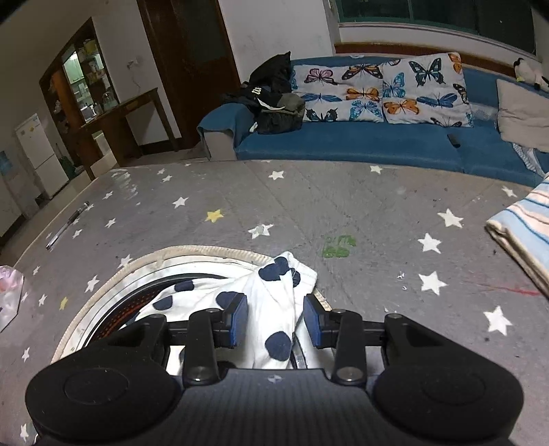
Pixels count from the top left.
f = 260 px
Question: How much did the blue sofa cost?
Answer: I can't tell the sofa's price from the photo.

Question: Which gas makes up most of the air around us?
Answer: Nitrogen.

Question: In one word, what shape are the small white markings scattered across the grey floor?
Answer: Stars

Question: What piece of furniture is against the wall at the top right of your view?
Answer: A blue sofa.

Question: Which one is more distant from the lens: the spot at (189, 158) or the spot at (352, 382)? Tell me briefly.
Answer: The spot at (189, 158).

Question: Relative to the camera, is the table near (343, 213) nearer than the point near (67, 225)?
Answer: yes

